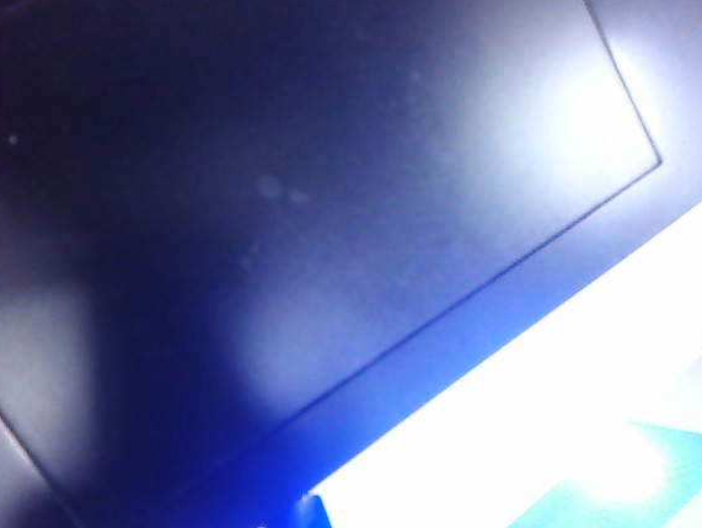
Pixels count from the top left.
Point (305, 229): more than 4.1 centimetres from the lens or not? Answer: yes
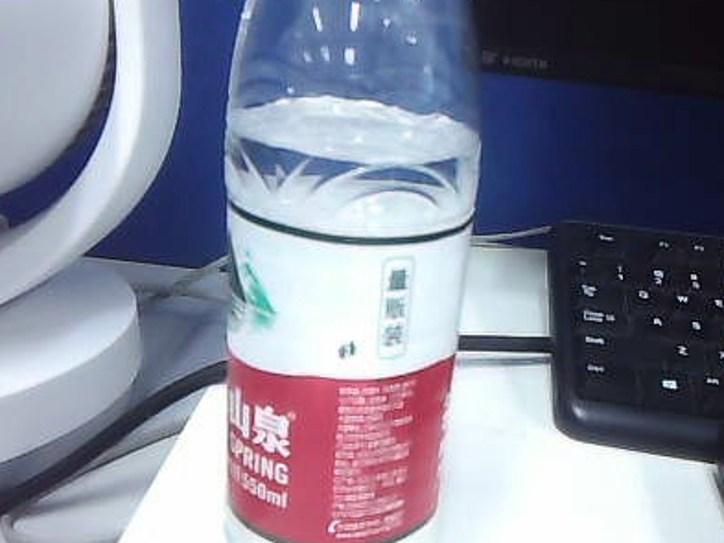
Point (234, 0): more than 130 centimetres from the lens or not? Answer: no
